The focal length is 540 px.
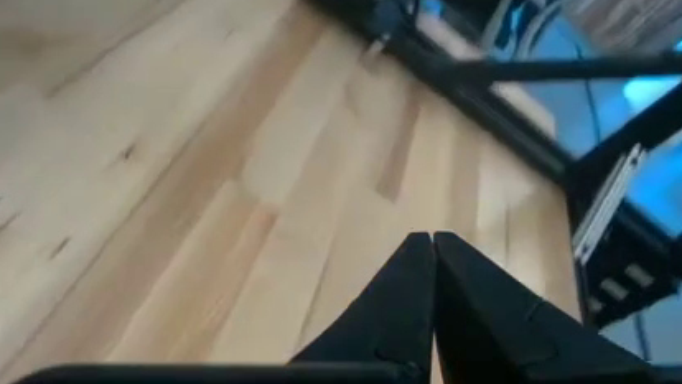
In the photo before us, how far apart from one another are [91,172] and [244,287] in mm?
111

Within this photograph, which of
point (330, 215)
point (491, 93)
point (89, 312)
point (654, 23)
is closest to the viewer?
point (89, 312)

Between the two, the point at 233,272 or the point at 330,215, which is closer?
the point at 233,272

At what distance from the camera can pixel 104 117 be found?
0.346 m

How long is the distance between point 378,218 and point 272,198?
0.312ft

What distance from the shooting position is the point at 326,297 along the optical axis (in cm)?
36.4

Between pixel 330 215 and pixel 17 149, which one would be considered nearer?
pixel 17 149

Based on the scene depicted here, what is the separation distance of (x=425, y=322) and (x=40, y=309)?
0.831 ft

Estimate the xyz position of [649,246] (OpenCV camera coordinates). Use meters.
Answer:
(0.413, 0.073, 0.681)

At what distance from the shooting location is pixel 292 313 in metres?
0.342

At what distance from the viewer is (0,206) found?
0.283 m

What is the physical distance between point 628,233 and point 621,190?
0.355 feet

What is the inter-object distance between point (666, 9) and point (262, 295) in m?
4.926

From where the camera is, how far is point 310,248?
1.249 feet

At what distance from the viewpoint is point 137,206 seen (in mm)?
325

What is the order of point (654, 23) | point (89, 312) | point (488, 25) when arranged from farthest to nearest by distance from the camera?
point (654, 23) > point (488, 25) > point (89, 312)

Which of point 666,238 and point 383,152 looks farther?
point 666,238

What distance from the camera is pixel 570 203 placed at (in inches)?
25.60

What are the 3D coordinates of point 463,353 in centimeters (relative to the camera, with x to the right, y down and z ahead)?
(1.8, 2.4, 7.9)

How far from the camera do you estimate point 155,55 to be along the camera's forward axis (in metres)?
0.400

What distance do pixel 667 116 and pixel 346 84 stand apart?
0.369 m

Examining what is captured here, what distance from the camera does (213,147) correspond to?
0.382m

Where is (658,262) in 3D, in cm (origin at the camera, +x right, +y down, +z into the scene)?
(43.2, 9.7, 69.2)
